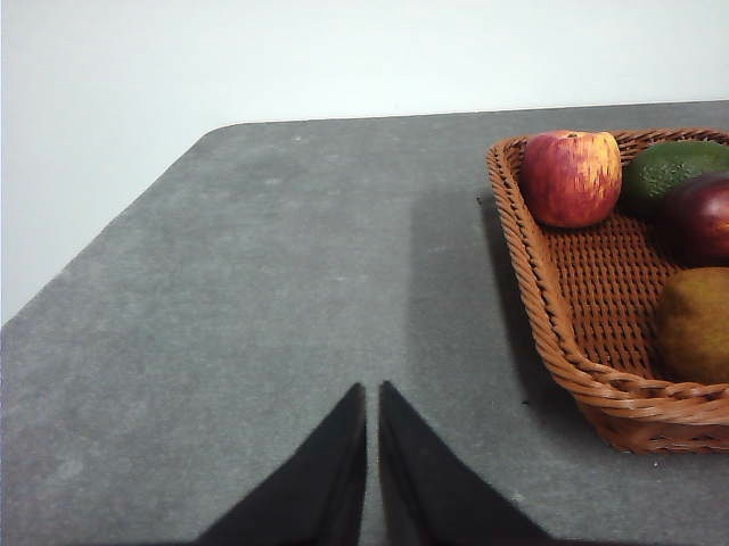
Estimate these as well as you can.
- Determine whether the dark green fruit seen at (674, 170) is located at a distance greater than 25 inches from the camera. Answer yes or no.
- No
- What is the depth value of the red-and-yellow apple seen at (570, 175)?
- 13.9 inches
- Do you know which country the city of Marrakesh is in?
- Morocco
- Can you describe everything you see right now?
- I see a dark grey tabletop against a plain white background, with a brown wicker basket at the right edge of my view. The basket holds a red and yellow apple, a dark green fruit, a dark reddish fruit and a brownish-yellow round one. My two dark gripper fingers show at the bottom, and the rest of the table is mostly bare.
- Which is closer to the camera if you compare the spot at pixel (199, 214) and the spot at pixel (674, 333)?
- The spot at pixel (674, 333)
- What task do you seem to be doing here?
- I may be picking fruit from the basket or placing it there, though my gripper isn't touching anything yet.
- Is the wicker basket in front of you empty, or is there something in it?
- The basket has several pieces of fruit in it.
